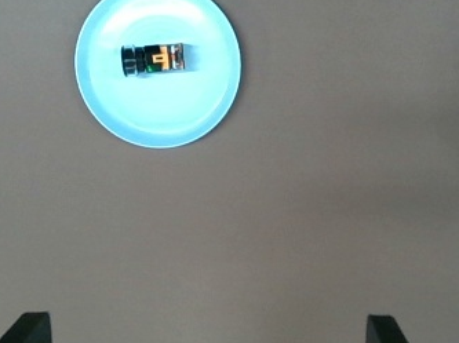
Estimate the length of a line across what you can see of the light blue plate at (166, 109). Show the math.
Actual span: about 18.5 cm
Edges: (75, 63), (240, 63)
Span in pixels = 240 - 75 = 165 px
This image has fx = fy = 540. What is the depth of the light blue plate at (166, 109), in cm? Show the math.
Distance = focal length * actual span / span in pixels = 540 * 18.5 / 165 = 60.5 cm
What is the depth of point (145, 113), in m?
0.614
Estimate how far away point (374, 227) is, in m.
0.632
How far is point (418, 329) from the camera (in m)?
0.653
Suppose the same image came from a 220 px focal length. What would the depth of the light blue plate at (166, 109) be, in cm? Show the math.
Distance = focal length * actual span / span in pixels = 220 * 18.5 / 165 = 24.7 cm
